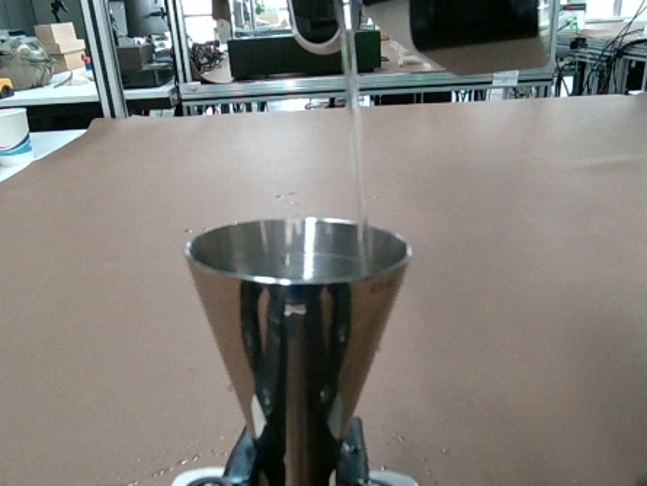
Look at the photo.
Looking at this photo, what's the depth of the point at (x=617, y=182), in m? 0.658
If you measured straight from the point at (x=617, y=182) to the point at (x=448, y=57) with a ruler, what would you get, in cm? 55.1
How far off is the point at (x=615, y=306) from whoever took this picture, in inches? 15.6
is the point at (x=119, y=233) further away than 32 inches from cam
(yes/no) no
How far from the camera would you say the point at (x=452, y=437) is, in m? 0.288
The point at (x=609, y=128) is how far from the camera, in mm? 915
